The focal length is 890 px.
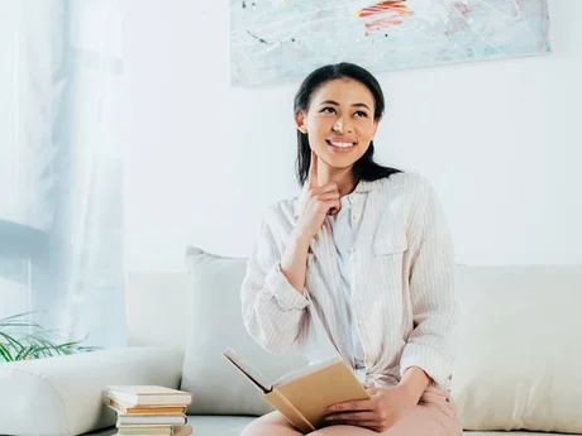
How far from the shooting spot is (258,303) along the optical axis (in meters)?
1.77

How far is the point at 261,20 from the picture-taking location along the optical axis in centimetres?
282

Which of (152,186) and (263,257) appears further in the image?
(152,186)

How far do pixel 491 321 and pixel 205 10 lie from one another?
1474 millimetres

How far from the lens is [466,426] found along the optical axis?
2071 millimetres

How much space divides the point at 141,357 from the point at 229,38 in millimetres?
1109

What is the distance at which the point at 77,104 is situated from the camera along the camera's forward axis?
3141 mm

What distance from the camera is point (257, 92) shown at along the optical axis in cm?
286

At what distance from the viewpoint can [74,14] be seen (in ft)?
10.3

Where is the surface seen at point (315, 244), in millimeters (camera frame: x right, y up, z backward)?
(50, -54, -1814)

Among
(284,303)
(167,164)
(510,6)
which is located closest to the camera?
(284,303)

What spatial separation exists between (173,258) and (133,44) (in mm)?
756

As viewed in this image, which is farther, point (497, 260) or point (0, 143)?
point (0, 143)

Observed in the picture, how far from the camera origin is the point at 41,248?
3133mm

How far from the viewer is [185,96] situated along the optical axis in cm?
298

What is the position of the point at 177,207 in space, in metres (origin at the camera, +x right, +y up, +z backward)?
(-0.38, 0.03, -2.98)

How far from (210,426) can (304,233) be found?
26.9 inches

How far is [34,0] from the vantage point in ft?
10.3

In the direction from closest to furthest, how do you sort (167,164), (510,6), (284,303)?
1. (284,303)
2. (510,6)
3. (167,164)

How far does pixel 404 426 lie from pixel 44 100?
205 centimetres

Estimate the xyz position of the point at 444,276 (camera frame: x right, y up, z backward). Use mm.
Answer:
(304, -115, -1752)

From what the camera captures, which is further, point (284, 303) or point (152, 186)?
point (152, 186)

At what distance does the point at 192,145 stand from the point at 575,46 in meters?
1.25
